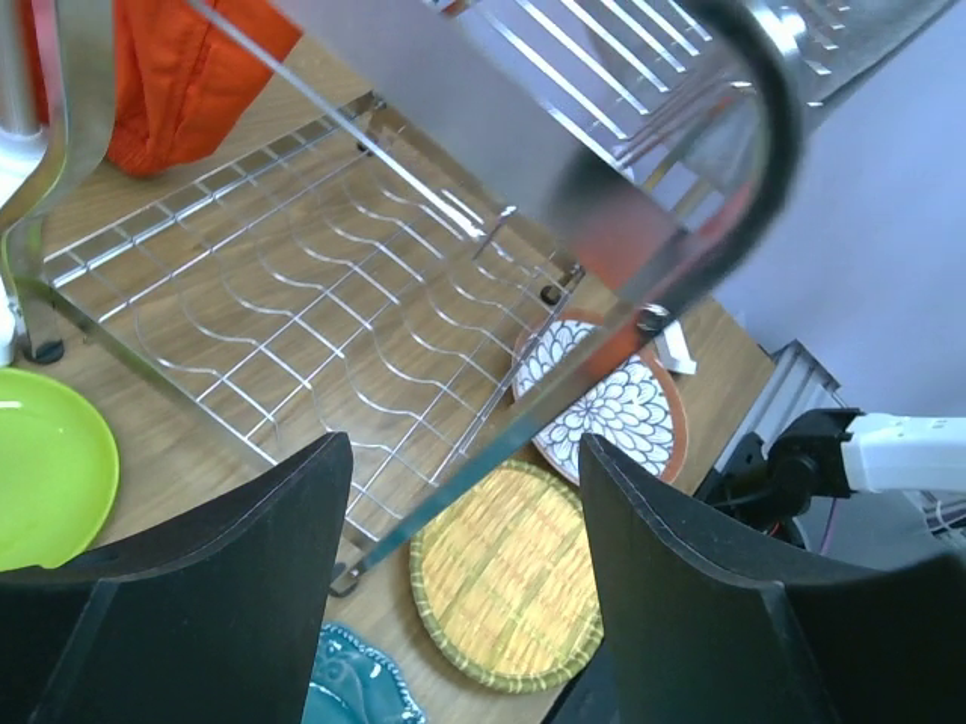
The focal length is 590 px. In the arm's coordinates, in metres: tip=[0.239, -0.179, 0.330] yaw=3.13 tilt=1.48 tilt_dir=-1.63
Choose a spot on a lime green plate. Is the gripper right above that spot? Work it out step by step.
Lime green plate: at (58, 451)
Going straight down, the gripper lands at: (268, 638)
Offset right in the picture ≈ -0.152 m
Offset up in the picture ≈ 0.097 m
Picture right, in the arm's axes = (cos(yaw), sin(yaw)) = (cos(3.13), sin(3.13)) = (-1.000, 0.012)
Picture up, in the arm's axes = (-sin(yaw), cos(yaw)) = (-0.012, -1.000)
Move = offset right × picture right + offset up × picture up = -0.152 × (-1.000, 0.012) + 0.097 × (-0.012, -1.000) = (0.151, -0.099) m
Goal = tip + move = (0.239, -0.179) + (0.151, -0.099) = (0.390, -0.278) m
Distance to move = √(0.151² + (-0.099)²) = 0.181 m
Lined up (within 0.02 m)? 0.181 ≥ 0.02, so no
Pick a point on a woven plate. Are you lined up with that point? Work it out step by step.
Woven plate: at (504, 592)
Going straight down, the gripper lands at: (268, 638)
Offset right in the picture ≈ 0.171 m
Offset up in the picture ≈ 0.046 m
Picture right, in the arm's axes = (cos(yaw), sin(yaw)) = (cos(3.13), sin(3.13)) = (-1.000, 0.012)
Picture up, in the arm's axes = (-sin(yaw), cos(yaw)) = (-0.012, -1.000)
Move = offset right × picture right + offset up × picture up = 0.171 × (-1.000, 0.012) + 0.046 × (-0.012, -1.000) = (-0.172, -0.044) m
Goal = tip + move = (0.239, -0.179) + (-0.172, -0.044) = (0.067, -0.223) m
Distance to move = √((-0.172)² + (-0.044)²) = 0.178 m
Lined up (within 0.02 m)? 0.178 ≥ 0.02, so no
